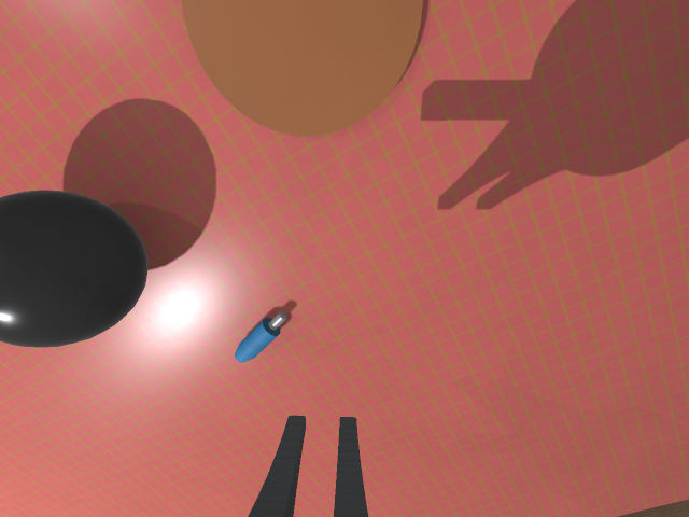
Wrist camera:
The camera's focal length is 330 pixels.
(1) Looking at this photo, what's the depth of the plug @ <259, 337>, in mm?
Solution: 182 millimeters
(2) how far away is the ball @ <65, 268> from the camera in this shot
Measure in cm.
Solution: 11.9 centimeters
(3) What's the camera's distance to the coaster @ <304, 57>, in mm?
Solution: 134 millimeters
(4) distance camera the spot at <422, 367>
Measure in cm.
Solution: 20.2 centimeters
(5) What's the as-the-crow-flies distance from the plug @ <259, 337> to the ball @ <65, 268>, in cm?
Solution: 9.2 centimeters
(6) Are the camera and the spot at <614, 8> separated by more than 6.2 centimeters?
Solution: yes
